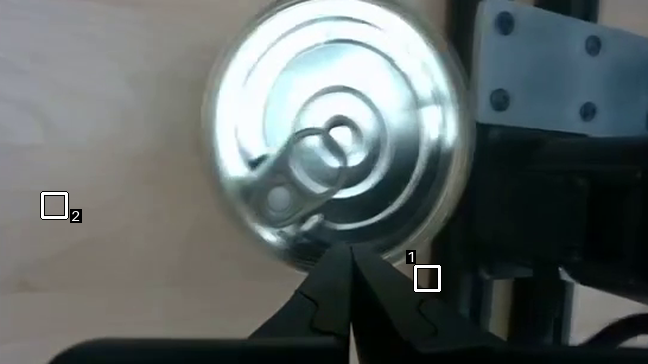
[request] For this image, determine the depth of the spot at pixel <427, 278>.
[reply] Somewhere near 17.1 cm.
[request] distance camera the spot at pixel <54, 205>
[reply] Maybe 12.3 cm.
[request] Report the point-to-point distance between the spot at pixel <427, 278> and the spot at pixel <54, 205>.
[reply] Roughly 14.7 cm in a straight line.
